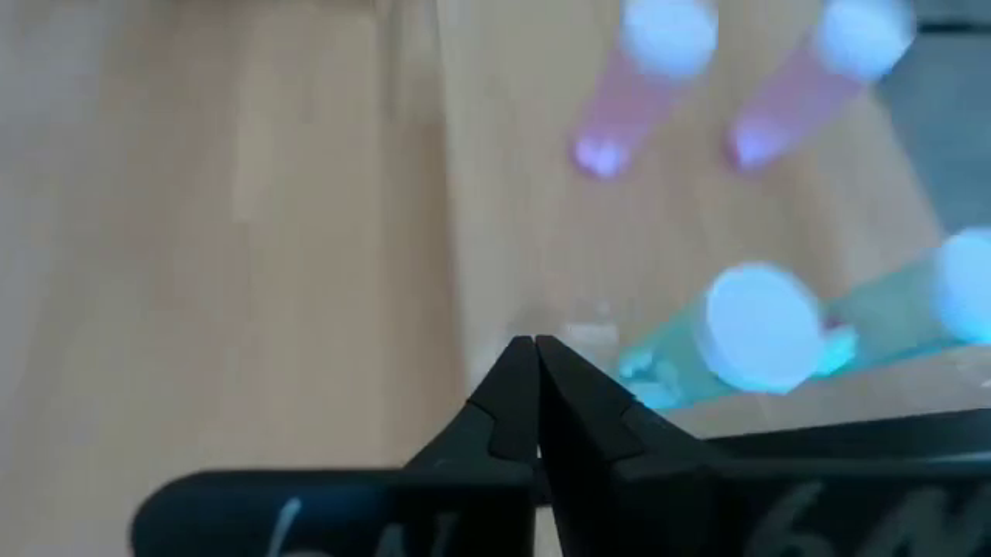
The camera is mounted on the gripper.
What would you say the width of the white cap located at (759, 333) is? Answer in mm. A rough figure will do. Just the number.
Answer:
27
